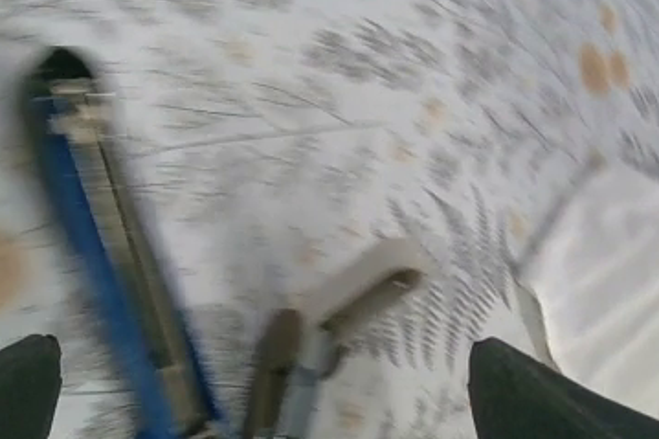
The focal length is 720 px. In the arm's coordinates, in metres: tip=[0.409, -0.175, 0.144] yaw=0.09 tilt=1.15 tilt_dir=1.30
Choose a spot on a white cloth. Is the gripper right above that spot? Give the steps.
White cloth: pixel (654, 278)
Spot straight below the gripper: (30, 358)
Gap right in the image ≈ 0.375 m
Gap up in the image ≈ 0.051 m
Image right, in the arm's axes = (cos(yaw), sin(yaw)) = (cos(0.09), sin(0.09)) = (0.996, 0.090)
Image up, in the arm's axes = (-sin(yaw), cos(yaw)) = (-0.090, 0.996)
Move = gap right · image right + gap up · image up = 0.375 · (0.996, 0.090) + 0.051 · (-0.090, 0.996) = (0.369, 0.085) m
New position = tip + move = (0.409, -0.175) + (0.369, 0.085) = (0.778, -0.090) m
Distance to move = √(0.369² + 0.085²) = 0.379 m
Lined up (within 0.02 m)? 0.379 ≥ 0.02, so no
